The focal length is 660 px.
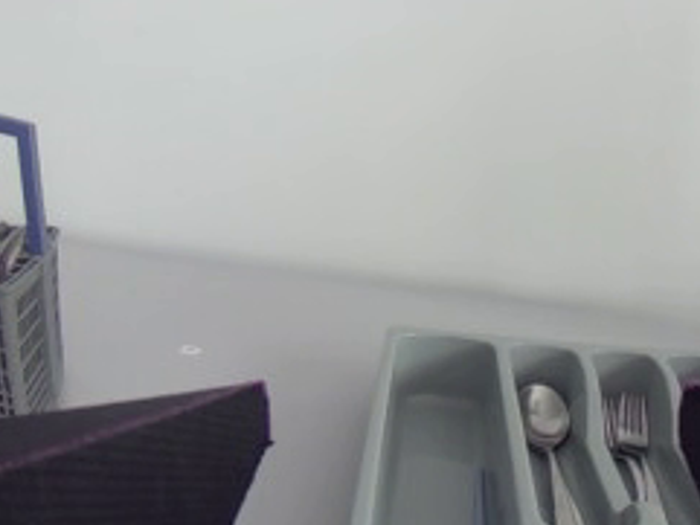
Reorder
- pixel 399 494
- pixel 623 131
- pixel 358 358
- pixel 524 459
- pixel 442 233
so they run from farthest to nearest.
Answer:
pixel 442 233, pixel 623 131, pixel 358 358, pixel 399 494, pixel 524 459

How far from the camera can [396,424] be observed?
46.6 cm

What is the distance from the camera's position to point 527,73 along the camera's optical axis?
28.90 inches

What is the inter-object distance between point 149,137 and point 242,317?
31.7 centimetres

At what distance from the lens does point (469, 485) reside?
41.1 cm

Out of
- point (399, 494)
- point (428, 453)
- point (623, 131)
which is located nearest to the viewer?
point (399, 494)

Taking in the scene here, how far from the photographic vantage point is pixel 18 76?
0.859 metres

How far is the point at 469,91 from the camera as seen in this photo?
752 millimetres

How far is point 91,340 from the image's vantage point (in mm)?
581

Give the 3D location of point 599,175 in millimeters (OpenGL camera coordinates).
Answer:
(298, 105, -749)

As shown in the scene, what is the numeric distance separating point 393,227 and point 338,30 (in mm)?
251

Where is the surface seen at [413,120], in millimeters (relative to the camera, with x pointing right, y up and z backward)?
(74, 170, -774)

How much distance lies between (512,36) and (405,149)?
0.613 feet

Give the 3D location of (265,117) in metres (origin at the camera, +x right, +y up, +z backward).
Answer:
(-0.108, 0.178, -0.807)

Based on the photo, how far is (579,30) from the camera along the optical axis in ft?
2.320

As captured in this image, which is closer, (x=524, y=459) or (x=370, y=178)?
(x=524, y=459)

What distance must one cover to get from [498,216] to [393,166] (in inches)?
5.53

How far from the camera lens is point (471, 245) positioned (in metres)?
0.802

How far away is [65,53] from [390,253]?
0.534m

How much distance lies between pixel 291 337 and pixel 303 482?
0.786ft

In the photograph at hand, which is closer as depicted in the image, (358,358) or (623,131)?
(358,358)

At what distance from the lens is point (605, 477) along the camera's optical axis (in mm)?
377

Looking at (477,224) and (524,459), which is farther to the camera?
(477,224)
